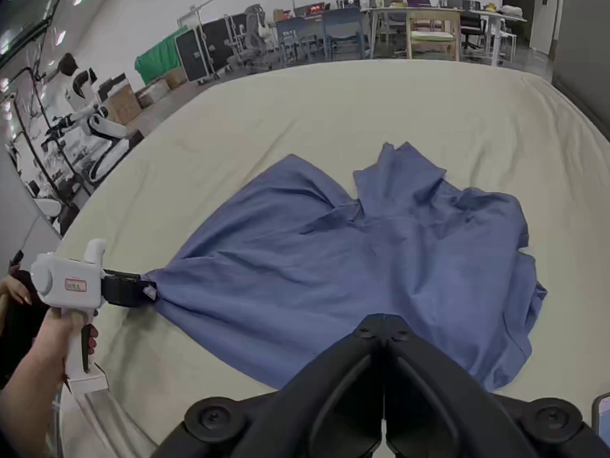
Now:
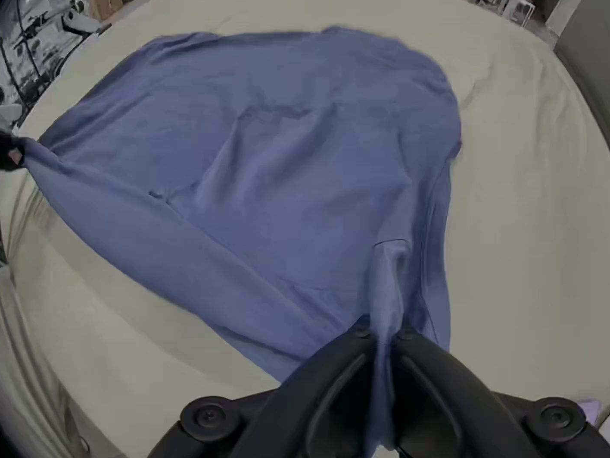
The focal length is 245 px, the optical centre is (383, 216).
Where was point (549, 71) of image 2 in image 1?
[556, 108]
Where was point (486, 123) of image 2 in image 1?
[532, 187]
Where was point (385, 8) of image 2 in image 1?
[413, 97]
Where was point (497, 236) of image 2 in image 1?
[565, 270]
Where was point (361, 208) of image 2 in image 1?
[486, 280]
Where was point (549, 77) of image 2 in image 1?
[559, 115]
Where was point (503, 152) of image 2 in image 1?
[550, 206]
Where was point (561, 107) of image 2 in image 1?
[577, 141]
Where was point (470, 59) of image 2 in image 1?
[499, 129]
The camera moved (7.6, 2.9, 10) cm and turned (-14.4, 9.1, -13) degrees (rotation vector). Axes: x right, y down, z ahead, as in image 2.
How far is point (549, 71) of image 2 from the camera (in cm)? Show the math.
Match in image 1: (556, 108)
Lens distortion: too large to triangulate
Depth by eye ≈ 49.6 cm
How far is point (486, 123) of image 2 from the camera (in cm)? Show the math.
Match in image 1: (532, 187)
Lens distortion: too large to triangulate
Depth by eye ≈ 29.9 cm
